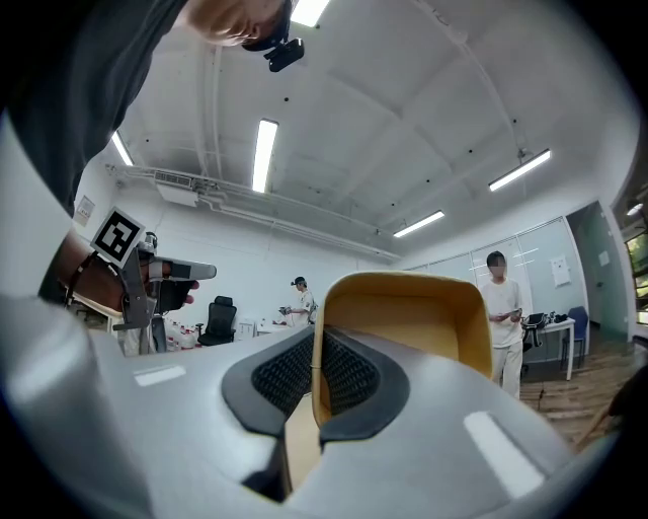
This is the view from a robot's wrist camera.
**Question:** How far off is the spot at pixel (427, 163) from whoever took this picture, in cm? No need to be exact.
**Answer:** 248 cm

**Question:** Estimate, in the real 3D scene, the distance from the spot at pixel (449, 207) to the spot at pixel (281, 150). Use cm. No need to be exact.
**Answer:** 434 cm

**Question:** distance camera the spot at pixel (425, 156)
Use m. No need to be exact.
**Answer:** 2.36 m

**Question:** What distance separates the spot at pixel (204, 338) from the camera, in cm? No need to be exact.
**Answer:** 202 cm

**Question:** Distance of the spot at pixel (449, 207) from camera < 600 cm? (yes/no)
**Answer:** Yes

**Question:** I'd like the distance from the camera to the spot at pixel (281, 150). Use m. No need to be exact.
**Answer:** 2.60 m

